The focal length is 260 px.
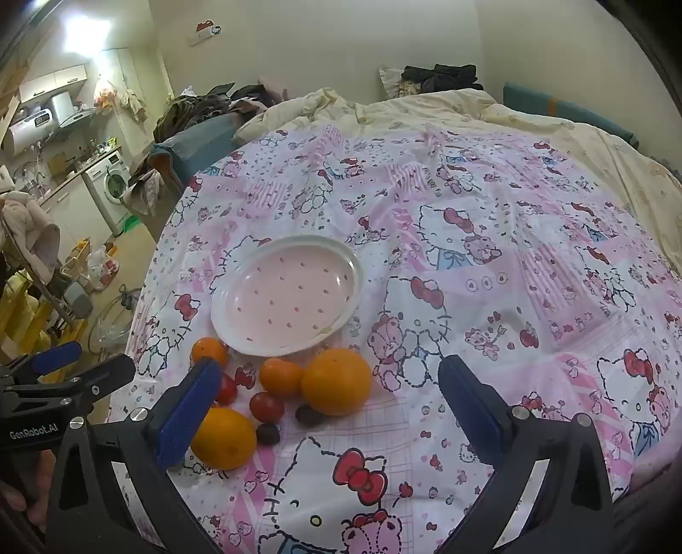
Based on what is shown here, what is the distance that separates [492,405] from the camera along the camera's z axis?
66 mm

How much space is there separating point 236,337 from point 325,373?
13.0cm

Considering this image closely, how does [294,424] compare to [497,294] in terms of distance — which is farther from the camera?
[497,294]

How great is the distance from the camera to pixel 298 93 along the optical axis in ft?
4.162

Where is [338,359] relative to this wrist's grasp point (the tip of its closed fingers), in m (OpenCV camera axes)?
(0.006, 0.028, 0.090)

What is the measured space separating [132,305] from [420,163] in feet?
4.980

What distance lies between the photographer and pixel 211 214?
0.506m

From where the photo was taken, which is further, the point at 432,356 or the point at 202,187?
the point at 202,187

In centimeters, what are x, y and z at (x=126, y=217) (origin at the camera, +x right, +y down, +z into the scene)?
(-215.0, -69.7, 209.3)

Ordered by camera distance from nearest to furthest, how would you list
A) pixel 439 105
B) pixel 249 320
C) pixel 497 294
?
pixel 497 294, pixel 249 320, pixel 439 105

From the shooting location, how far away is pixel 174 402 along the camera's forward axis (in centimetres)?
7.2

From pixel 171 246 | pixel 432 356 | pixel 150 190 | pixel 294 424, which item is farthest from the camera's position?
pixel 150 190

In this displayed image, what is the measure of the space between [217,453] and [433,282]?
29.3 centimetres

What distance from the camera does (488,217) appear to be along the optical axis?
36.2 centimetres

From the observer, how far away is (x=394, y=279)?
0.307 m

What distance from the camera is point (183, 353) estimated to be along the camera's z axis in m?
0.284

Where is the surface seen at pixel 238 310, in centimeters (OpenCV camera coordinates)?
(-12.1, 3.5, 33.4)

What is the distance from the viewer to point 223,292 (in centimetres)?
33.7

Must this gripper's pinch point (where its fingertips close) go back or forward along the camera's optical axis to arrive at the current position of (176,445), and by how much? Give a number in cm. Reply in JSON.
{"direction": "back", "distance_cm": 6.6}

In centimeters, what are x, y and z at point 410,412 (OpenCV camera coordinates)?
(7.0, 11.3, 20.4)

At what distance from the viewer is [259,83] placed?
44.82 inches

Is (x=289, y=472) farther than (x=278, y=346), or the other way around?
(x=278, y=346)

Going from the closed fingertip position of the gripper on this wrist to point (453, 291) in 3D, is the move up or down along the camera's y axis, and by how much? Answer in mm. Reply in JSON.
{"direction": "up", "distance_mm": 28}

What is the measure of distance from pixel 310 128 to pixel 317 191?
17.76 inches

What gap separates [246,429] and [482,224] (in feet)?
1.356

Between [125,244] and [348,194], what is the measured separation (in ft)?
7.523

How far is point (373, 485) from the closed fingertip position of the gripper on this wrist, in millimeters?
117
